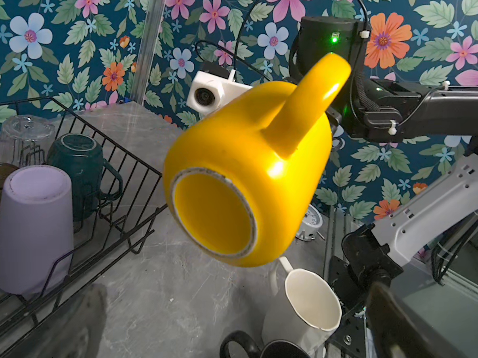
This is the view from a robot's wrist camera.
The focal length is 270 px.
Q: If both were the same real size, which would look smaller in the photo: the yellow mug located at column 246, row 161 or the lilac tumbler?
A: the lilac tumbler
Q: If a flashlight at the yellow mug located at column 246, row 161 were aimed straight at the lilac tumbler, which way across the photo would its beam point, left or right?
A: left
Q: If the lilac tumbler and the yellow mug located at column 246, row 161 were towed in a line straight toward the camera, would the lilac tumbler be in front?
A: no
Q: To tap the lilac tumbler on the edge farthest from the gripper, which edge should the gripper aim for, right or left as seen by the camera?
A: left
Q: Nudge the yellow mug located at column 246, row 161 a little leftward in the picture: are the dark green mug located at column 74, row 155 and the yellow mug located at column 246, row 161 then closer together or further apart?
A: closer together
Q: Suppose a fan blew on the dark green mug located at column 74, row 155 from the side that faces away from the centre of the picture. Which way would it get pushed, right or left?
A: right
